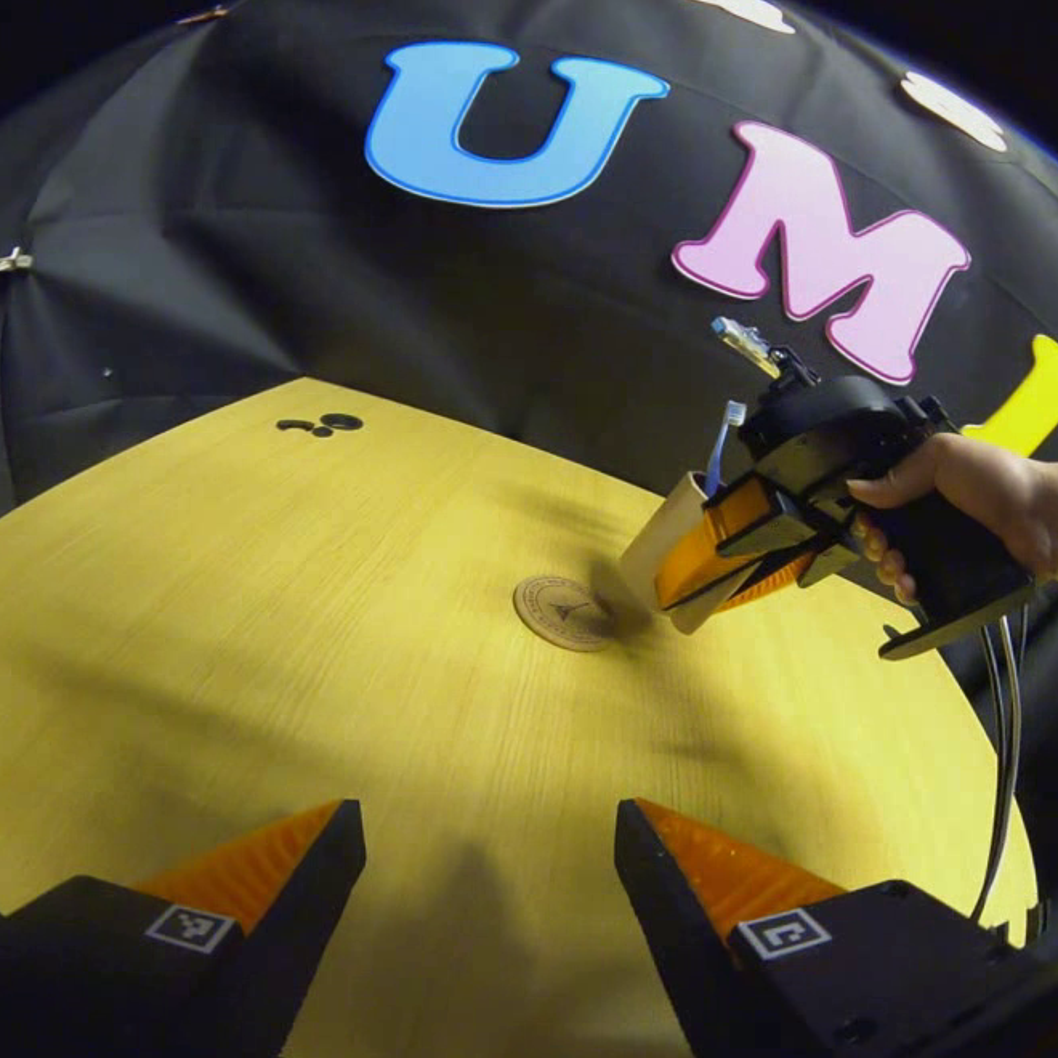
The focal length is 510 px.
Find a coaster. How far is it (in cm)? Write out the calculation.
Location: (566, 616)
Opposite edges: (517, 588), (611, 636)
Apparent size = sqrt((611 - 517)^2 + (636 - 588)^2) = 106 px
True size: about 8.5 cm
Depth = focal length * true size / apparent size = 510 * 8.5 / 106 = 40.9 cm
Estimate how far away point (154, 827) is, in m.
0.165
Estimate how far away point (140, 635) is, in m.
0.246
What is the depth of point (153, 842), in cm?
15.9
